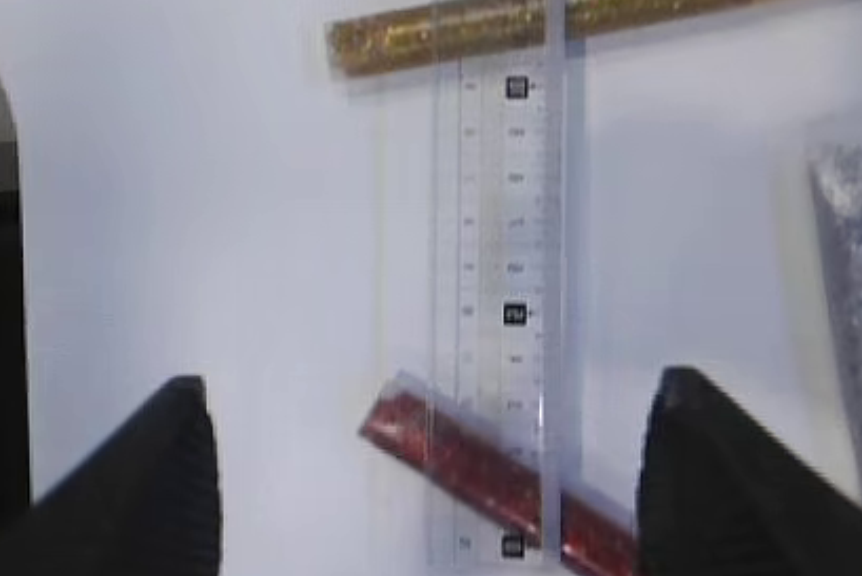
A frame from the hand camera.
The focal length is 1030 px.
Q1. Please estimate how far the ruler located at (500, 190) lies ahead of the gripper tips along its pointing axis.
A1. 12.2 centimetres

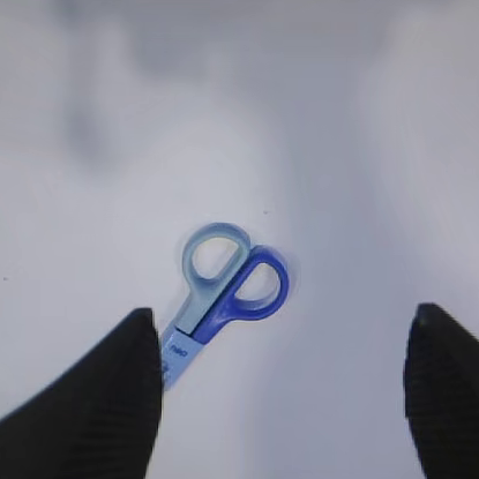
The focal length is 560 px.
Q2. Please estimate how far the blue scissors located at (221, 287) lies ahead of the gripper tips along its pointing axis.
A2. 12.8 centimetres

